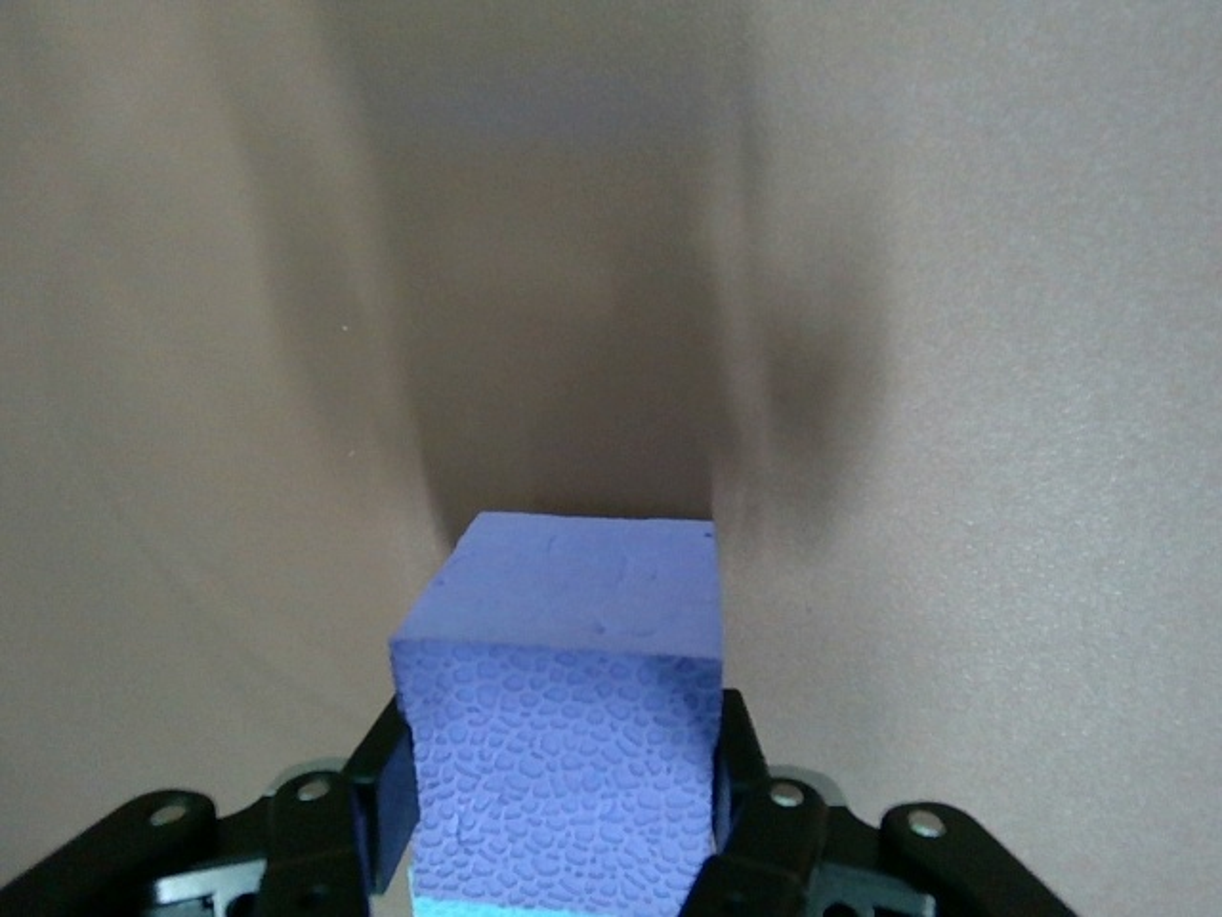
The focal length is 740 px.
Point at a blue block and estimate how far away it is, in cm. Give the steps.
Position in the image: (558, 654)
Edges: (405, 715), (718, 715)
Size in the image = 718 - 405 = 313 px
Real size ≈ 5.7 cm
Distance = focal length * real size / size in the image = 740 * 5.7 / 313 = 13.5 cm
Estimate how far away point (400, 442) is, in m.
0.196
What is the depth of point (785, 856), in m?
0.095
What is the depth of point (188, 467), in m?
0.222
